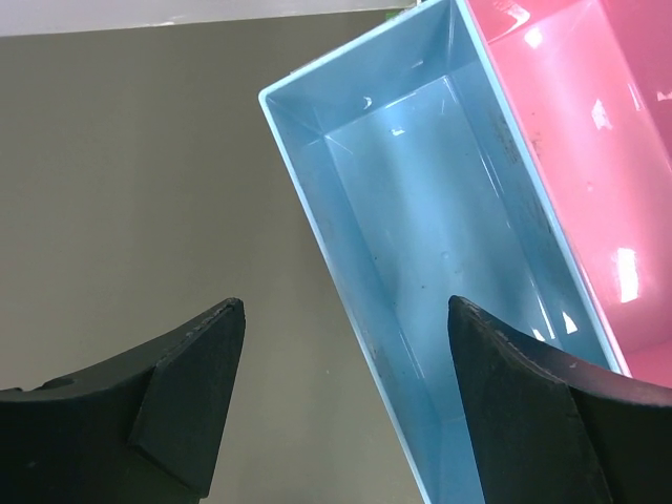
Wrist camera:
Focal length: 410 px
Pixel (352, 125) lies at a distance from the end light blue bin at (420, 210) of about 5.4cm.
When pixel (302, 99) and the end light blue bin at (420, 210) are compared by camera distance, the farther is the end light blue bin at (420, 210).
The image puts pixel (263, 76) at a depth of 31.6cm.
